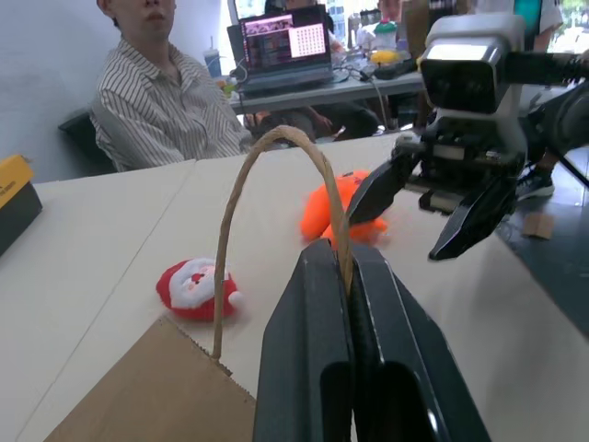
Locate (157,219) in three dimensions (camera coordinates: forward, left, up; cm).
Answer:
(55.2, 20.9, 0.4)

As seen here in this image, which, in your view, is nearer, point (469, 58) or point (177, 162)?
point (469, 58)

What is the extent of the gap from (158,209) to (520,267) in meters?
0.501

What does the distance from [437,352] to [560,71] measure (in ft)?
0.647

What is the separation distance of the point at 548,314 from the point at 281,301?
0.308 metres

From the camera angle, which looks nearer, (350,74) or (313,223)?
(313,223)

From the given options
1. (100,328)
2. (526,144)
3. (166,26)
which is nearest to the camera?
(526,144)

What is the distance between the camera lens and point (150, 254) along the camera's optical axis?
46.8 cm

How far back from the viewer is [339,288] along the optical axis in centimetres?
7.0

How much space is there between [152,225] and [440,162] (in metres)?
0.430

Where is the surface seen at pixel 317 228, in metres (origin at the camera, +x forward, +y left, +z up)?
(0.423, -0.025, -0.007)

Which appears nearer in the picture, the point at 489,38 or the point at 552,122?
the point at 489,38

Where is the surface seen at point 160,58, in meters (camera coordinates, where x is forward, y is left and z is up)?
(0.889, 0.333, 0.404)

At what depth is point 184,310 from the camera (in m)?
0.351

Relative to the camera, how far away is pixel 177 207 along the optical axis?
578 millimetres

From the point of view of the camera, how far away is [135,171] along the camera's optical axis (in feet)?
2.706

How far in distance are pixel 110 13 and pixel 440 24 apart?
93.3cm

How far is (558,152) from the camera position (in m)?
0.279

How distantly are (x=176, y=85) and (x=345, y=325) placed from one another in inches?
38.01

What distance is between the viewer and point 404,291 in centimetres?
7.0

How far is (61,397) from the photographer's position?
306 millimetres

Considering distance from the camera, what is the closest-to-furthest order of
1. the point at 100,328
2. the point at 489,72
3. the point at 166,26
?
the point at 489,72 → the point at 100,328 → the point at 166,26

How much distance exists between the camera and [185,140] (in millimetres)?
940
